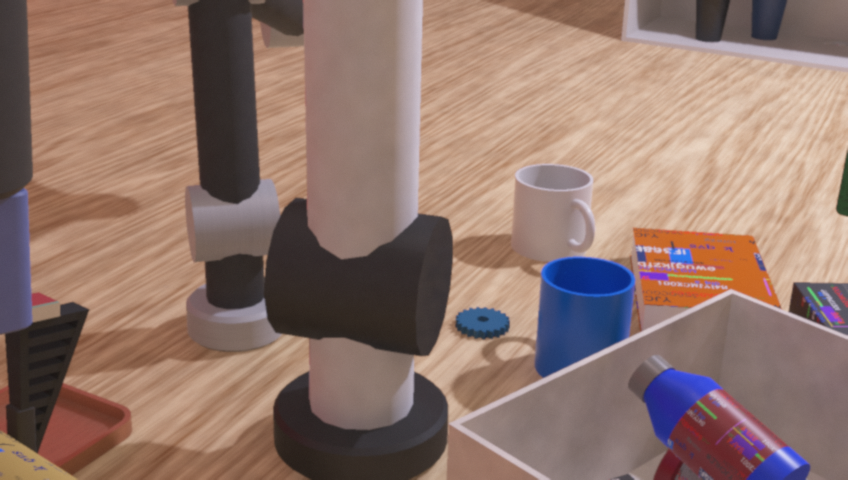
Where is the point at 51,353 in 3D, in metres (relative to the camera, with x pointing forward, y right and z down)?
(0.402, -0.131, 0.040)

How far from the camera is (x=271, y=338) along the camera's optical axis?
102.7 centimetres

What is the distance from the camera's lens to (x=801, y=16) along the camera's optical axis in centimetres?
219.9

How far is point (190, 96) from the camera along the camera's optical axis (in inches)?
68.69

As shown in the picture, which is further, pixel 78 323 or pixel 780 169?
pixel 780 169

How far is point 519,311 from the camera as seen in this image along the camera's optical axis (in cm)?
110.7

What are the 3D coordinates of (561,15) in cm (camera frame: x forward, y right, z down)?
(235.3, 28.3, -46.2)

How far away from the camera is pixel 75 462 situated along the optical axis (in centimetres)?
84.1

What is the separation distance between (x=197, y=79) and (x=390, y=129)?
26.9 cm

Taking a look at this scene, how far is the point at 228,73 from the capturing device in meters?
0.949

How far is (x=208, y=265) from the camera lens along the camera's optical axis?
101.1cm

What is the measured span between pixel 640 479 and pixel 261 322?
1.183 ft

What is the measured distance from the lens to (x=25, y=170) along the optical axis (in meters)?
0.354

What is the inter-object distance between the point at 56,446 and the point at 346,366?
0.780 ft

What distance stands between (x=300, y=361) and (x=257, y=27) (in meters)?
1.297

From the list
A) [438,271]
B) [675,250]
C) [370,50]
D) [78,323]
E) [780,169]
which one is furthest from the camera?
[780,169]

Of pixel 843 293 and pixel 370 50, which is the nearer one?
pixel 370 50
